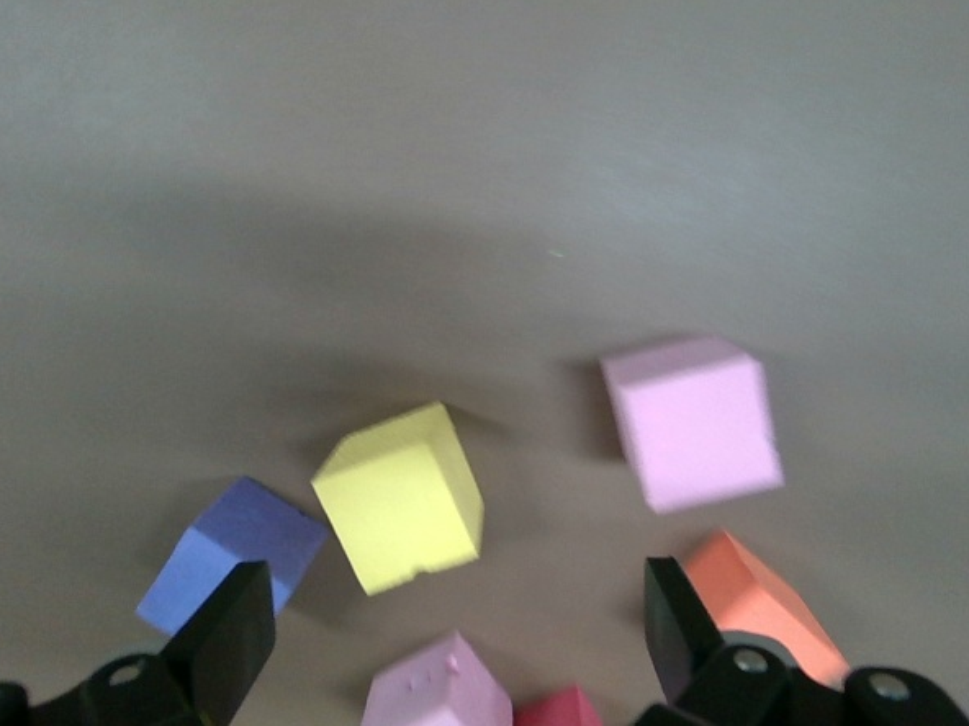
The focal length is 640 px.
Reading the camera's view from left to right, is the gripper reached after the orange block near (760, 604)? no
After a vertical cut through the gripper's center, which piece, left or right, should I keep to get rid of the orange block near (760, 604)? left
